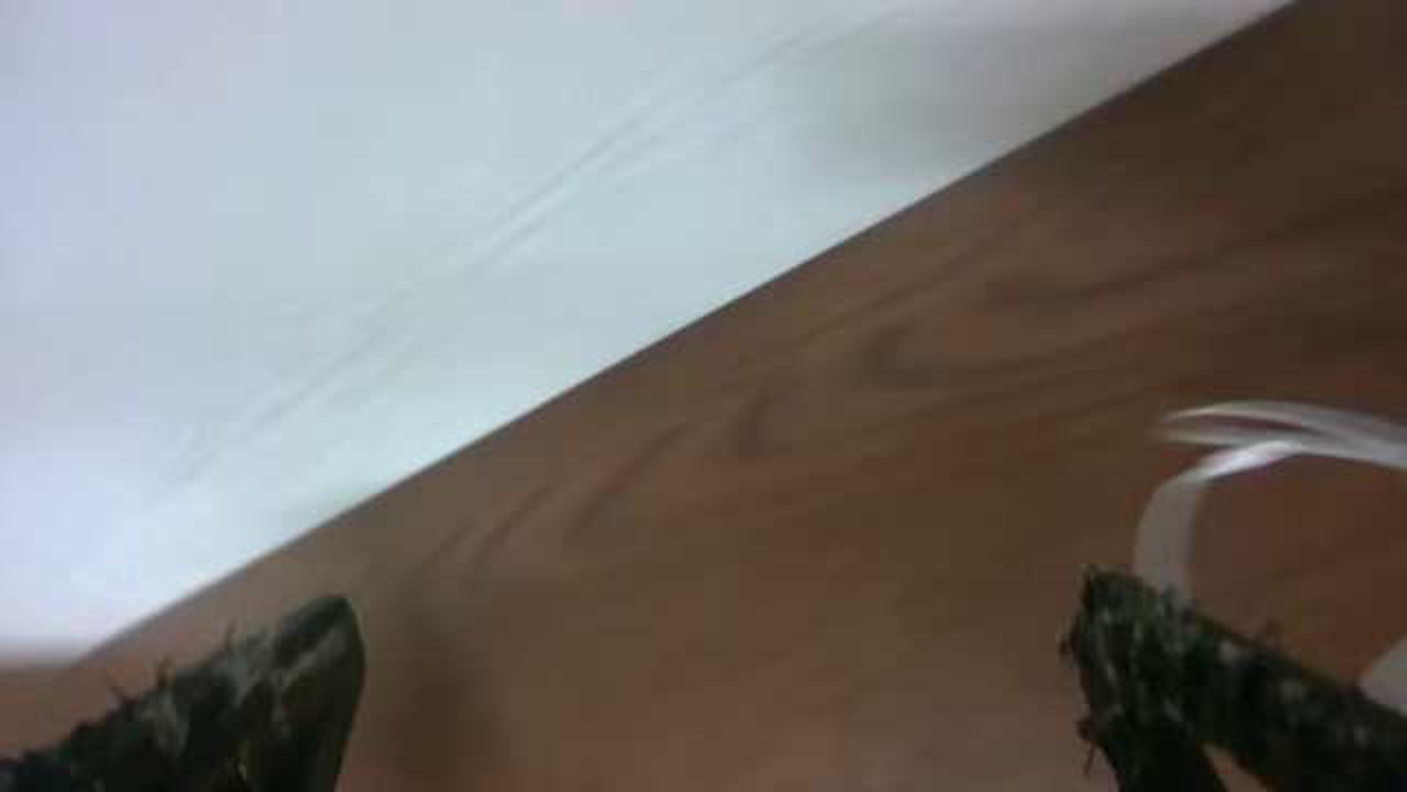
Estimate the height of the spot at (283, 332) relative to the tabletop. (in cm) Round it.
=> 18 cm.
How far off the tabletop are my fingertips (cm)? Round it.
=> 27 cm.
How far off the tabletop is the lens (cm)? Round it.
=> 36 cm.
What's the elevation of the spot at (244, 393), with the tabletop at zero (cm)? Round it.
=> 16 cm.
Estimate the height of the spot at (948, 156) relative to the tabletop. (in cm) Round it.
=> 2 cm.
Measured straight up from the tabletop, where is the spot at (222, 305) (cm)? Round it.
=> 21 cm.
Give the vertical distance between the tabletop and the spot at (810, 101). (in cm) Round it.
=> 10 cm.
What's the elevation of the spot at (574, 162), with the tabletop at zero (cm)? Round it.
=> 15 cm.
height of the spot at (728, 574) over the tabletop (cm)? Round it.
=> 0 cm.
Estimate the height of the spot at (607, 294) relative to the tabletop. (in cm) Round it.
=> 6 cm.
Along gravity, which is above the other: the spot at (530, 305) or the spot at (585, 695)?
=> The spot at (530, 305).
